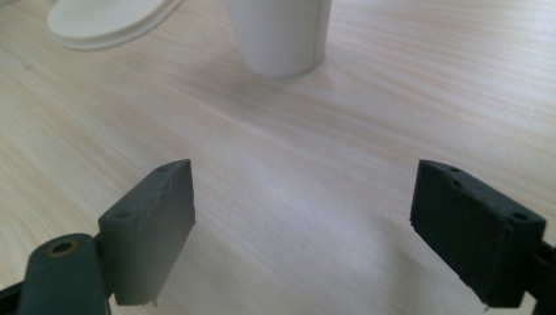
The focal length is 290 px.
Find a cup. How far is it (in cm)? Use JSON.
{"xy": [281, 26], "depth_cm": 14.9}
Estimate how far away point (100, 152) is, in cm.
15.7
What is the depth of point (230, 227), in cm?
12.5
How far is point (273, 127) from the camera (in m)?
0.157
